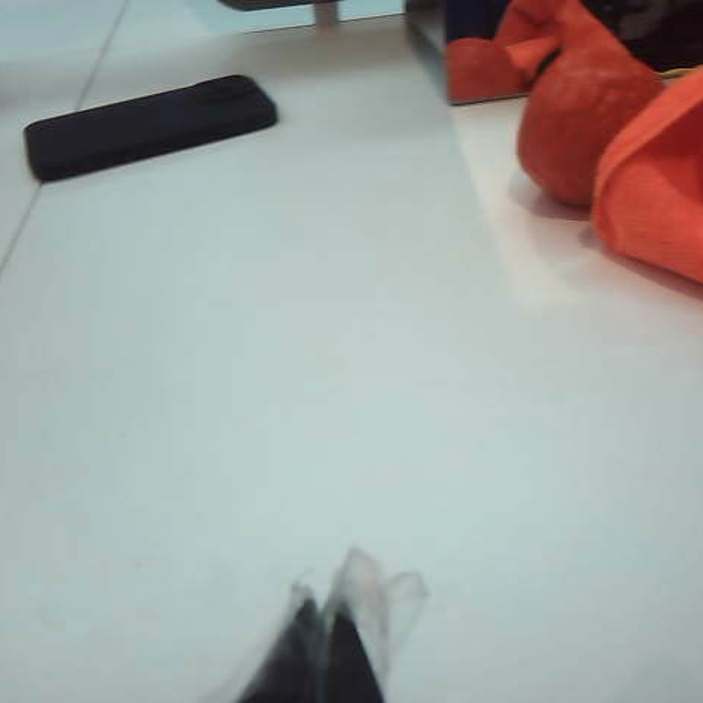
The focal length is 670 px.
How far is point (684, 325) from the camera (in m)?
0.281
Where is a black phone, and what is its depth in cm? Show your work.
Position in the image: (224, 107)
Edge pixels: (27, 155), (269, 97)
Size in the image = sqrt((269 - 27)**2 + (155 - 97)**2) = 249 px
Actual size ~ 16.1 cm
Distance from the camera = focal length * actual size / size in the image = 670 * 16.1 / 249 = 43.3 cm
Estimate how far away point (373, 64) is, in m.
0.533
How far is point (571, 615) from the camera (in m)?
0.194
